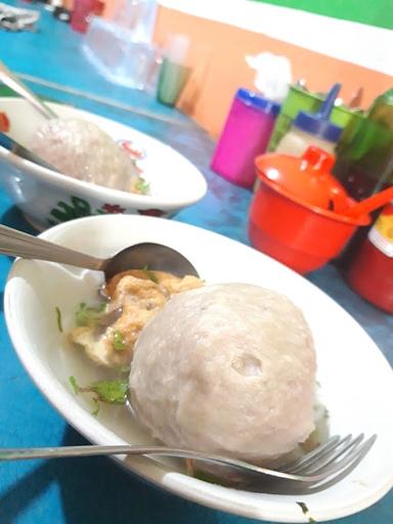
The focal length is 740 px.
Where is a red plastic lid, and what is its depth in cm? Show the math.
Position in the image: (305, 178)
Edge pixels: (257, 158), (347, 197)
Size in the image = √((347 - 257)² + (197 - 158)²) = 98 px
Actual size ≈ 7.7 cm
Depth = focal length · actual size / size in the image = 740 · 7.7 / 98 = 58.1 cm
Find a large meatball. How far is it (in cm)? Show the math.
Position in the image: (226, 374)
Edge pixels: (134, 357), (314, 386)
Size in the image = √((314 - 134)² + (386 - 357)²) = 182 px
Actual size ≈ 9.6 cm
Depth = focal length · actual size / size in the image = 740 · 9.6 / 182 = 39.0 cm
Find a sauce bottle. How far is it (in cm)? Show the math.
Position in the image: (312, 129)
Edge pixels: (282, 154), (340, 87)
Size in the image = √((340 - 282)² + (154 - 87)²) = 89 px
Actual size ≈ 8.0 cm
Depth = focal length · actual size / size in the image = 740 · 8.0 / 89 = 66.5 cm
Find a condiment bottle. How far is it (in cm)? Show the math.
Position in the image: (245, 137)
Edge pixels: (229, 180), (258, 94)
Size in the image = √((258 - 229)² + (180 - 94)²) = 91 px
Actual size ≈ 9.6 cm
Depth = focal length · actual size / size in the image = 740 · 9.6 / 91 = 78.1 cm
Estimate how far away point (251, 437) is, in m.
0.38
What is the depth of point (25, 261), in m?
0.41
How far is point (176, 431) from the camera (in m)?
0.39
